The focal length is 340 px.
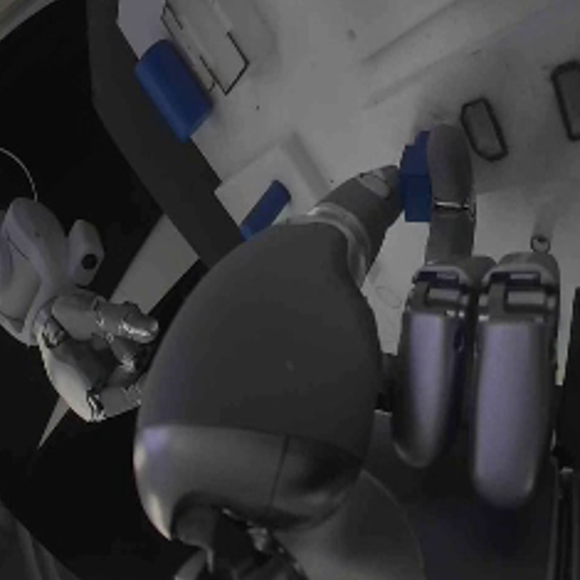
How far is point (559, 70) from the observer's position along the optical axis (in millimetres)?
70

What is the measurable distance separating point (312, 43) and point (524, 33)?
0.102 meters

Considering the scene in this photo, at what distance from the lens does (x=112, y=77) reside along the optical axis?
1.324 ft

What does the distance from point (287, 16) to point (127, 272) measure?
4.192 feet

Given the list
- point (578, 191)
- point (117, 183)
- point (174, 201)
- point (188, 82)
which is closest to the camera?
point (578, 191)

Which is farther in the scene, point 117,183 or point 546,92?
point 117,183

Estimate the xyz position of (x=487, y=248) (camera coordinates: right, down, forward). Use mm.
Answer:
(102, -16, 154)

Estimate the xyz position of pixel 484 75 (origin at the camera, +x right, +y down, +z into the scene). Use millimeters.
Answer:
(64, -58, 90)

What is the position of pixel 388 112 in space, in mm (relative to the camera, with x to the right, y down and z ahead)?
(41, -61, 131)

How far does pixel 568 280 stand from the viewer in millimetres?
127

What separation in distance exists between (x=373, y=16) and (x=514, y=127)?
0.063 m

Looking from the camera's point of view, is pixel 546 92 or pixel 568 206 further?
pixel 568 206

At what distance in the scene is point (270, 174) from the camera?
22.9 cm

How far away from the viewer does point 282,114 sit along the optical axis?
19.8 cm

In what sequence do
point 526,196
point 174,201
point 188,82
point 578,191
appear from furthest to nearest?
point 174,201 > point 188,82 > point 526,196 > point 578,191

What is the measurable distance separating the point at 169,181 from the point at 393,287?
0.388m

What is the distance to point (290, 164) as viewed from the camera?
205 mm

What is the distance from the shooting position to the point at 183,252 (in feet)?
4.450

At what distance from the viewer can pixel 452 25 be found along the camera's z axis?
9.4cm

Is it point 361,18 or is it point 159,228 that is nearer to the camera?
point 361,18

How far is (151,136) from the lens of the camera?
1.416ft

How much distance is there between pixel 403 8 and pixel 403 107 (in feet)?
0.116

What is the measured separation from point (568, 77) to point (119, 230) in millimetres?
1378
